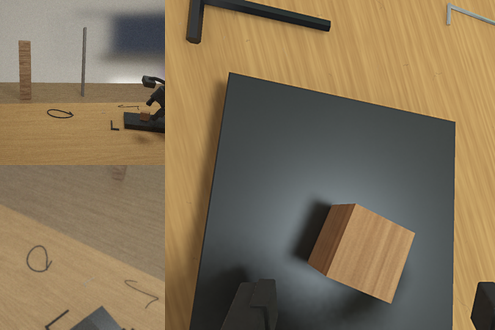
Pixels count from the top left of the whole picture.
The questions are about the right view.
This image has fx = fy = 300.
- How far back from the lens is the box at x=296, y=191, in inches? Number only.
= 7
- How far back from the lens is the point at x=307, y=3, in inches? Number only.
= 8
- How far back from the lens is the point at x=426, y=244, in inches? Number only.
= 7
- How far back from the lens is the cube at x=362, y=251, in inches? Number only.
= 5
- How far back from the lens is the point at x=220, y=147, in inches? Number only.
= 6
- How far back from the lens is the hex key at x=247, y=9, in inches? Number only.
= 7
